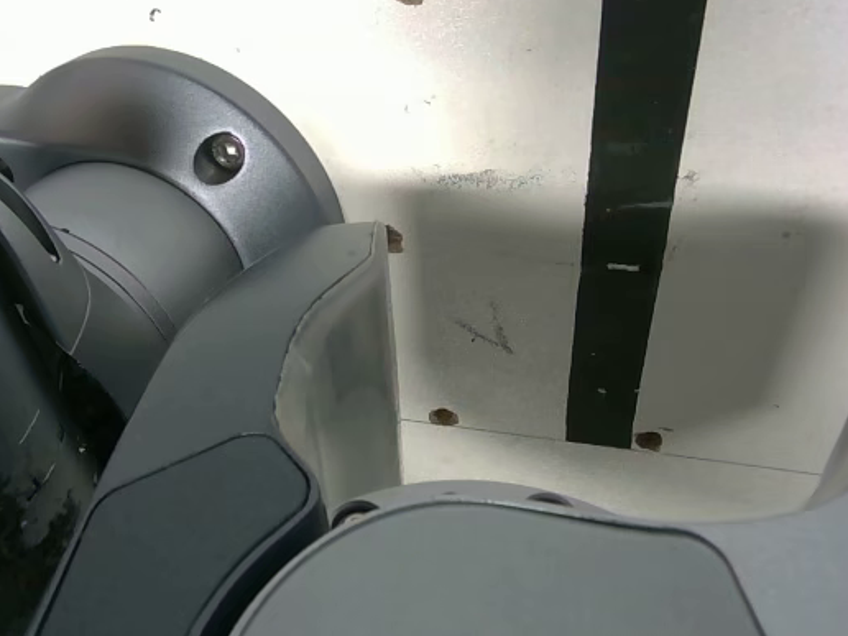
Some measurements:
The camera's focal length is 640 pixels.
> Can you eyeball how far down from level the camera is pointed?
50 deg.
